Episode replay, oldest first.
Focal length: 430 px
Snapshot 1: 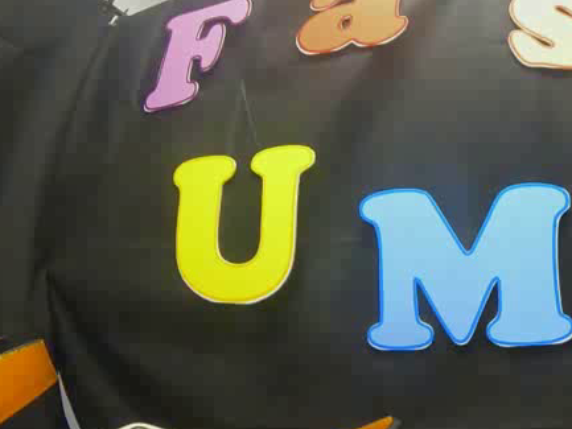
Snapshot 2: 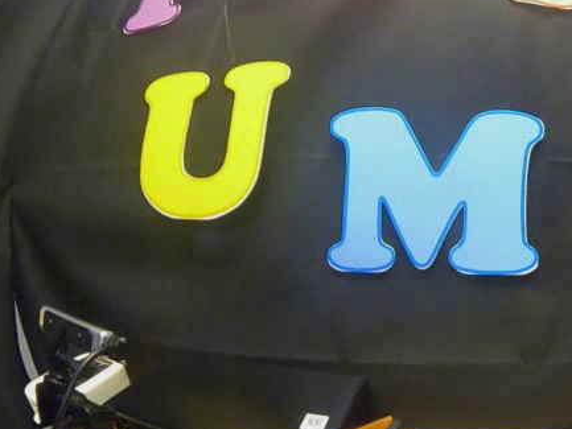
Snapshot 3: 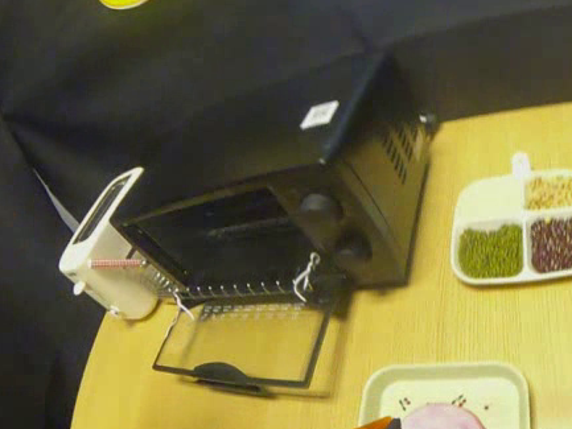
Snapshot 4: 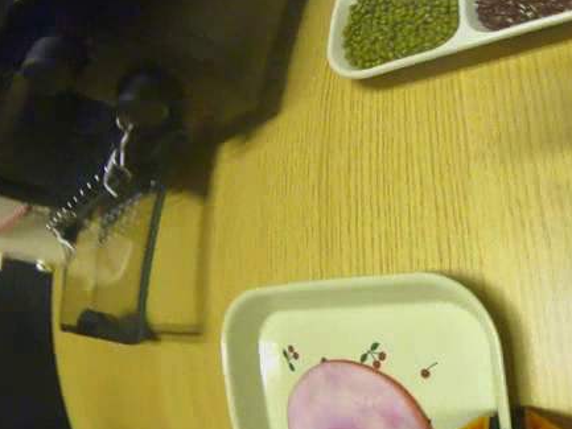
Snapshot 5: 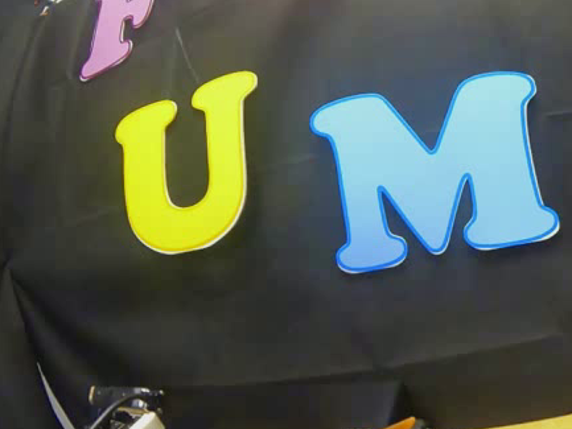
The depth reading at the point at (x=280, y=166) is 658 millimeters.
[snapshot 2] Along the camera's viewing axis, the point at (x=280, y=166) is 704 millimeters out.
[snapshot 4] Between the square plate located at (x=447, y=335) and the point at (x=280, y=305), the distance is 89 millimeters.
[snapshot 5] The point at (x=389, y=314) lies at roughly 617 millimeters from the camera.
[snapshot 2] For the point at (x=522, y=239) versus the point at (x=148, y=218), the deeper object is the point at (x=148, y=218).
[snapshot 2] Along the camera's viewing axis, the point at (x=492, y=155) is 566 millimeters out.
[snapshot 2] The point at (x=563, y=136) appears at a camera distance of 518 millimeters.
